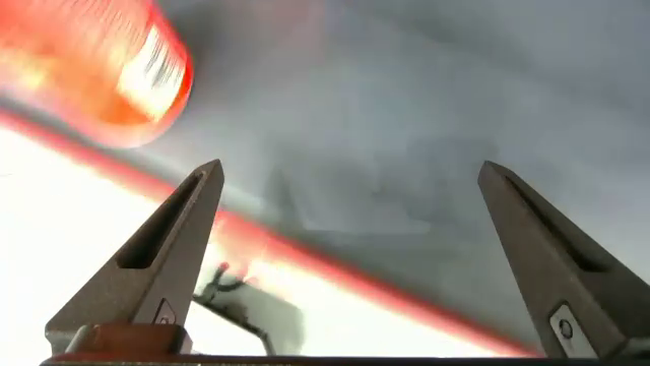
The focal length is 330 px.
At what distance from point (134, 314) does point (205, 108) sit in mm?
140

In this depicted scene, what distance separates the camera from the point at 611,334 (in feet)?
0.202

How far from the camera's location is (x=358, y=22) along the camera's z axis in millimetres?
200

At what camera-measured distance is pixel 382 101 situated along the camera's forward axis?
0.186 meters

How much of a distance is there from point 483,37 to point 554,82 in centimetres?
4.8

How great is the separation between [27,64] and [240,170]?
89 mm

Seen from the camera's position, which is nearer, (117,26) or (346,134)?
(117,26)

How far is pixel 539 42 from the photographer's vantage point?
7.82 inches

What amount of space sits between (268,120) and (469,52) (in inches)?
4.90

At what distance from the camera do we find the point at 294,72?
0.190 m

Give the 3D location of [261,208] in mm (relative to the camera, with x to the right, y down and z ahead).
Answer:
(-31, 13, 168)

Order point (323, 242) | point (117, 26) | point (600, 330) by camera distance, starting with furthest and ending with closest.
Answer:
1. point (323, 242)
2. point (117, 26)
3. point (600, 330)

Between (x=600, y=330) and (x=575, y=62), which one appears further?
(x=575, y=62)

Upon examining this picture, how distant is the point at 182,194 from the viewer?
9.8 cm

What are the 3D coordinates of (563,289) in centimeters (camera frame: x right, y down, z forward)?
(5.4, 2.4, 7.5)

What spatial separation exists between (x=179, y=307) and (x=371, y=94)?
145mm

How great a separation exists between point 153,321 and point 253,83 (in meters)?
0.145

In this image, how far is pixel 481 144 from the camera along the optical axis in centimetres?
17.9

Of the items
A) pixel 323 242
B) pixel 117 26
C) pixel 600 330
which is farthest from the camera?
pixel 323 242

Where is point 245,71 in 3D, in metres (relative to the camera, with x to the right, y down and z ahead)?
(-0.044, -0.064, 0.190)

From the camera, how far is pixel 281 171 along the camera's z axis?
173 mm

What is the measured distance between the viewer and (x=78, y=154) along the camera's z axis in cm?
18.0

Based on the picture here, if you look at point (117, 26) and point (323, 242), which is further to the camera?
point (323, 242)
